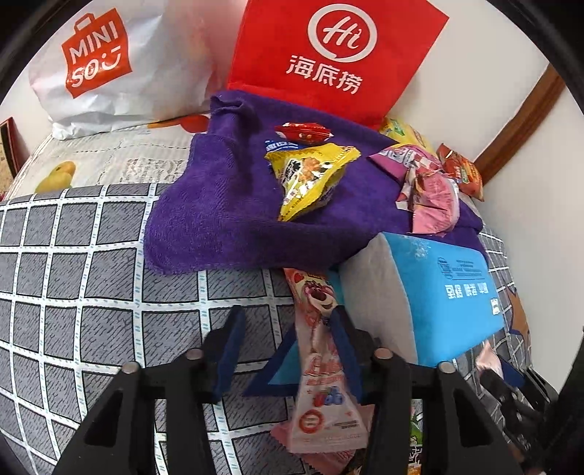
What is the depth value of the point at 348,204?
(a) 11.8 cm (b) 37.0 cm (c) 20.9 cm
c
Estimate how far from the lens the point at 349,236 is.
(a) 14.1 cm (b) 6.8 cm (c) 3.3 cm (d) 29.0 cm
a
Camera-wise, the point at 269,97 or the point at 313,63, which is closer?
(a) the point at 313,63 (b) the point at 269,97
a
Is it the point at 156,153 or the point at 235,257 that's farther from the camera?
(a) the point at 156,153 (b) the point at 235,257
a
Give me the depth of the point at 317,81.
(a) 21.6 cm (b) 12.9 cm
a
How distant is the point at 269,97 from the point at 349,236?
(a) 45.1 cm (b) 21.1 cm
b
